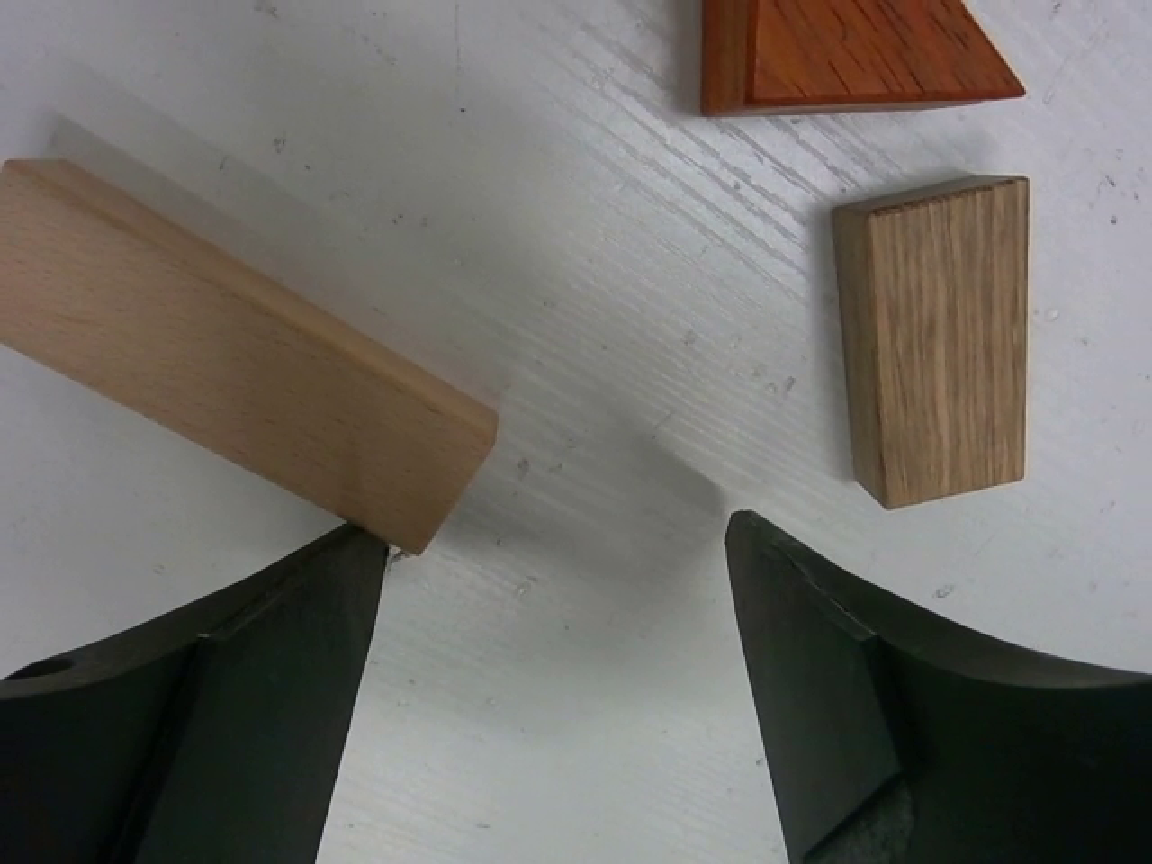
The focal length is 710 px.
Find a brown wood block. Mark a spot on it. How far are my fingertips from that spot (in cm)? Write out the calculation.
Where the fingertips would meet: pixel (554, 529), depth ≈ 14.9 cm
Brown wood block: pixel (121, 301), depth ≈ 11.7 cm
Forward = object depth − fingertip depth = 11.7 − 14.9 = -3.2 cm
Right of the fingertips ≈ -7.1 cm
Down from the fingertips ≈ -4.2 cm
Total distance = √(forward² + right² + down²) = √((-3.2)² + (-7.1)² + (-4.2)²) = 8.8 cm
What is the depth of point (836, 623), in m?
0.09
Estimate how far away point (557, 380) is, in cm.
14.2
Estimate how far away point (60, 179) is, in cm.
11.3
